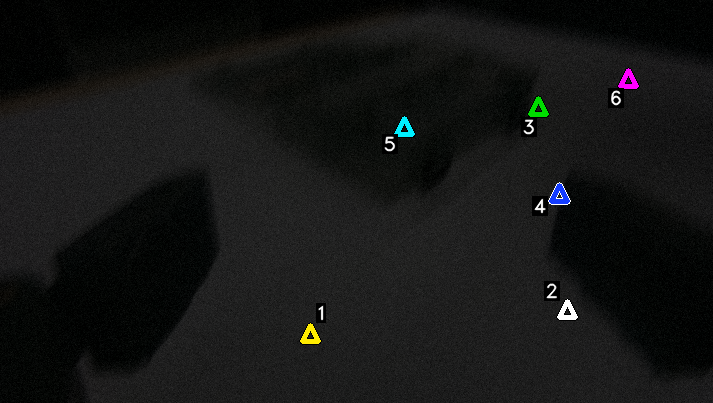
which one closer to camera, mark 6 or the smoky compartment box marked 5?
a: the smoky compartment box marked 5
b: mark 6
a
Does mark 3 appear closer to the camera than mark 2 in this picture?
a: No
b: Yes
a
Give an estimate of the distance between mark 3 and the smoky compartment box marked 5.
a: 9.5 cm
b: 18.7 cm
b
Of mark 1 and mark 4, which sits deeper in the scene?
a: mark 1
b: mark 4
b
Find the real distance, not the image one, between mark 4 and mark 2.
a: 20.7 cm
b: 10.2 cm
b
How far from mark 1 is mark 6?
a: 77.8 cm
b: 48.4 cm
b
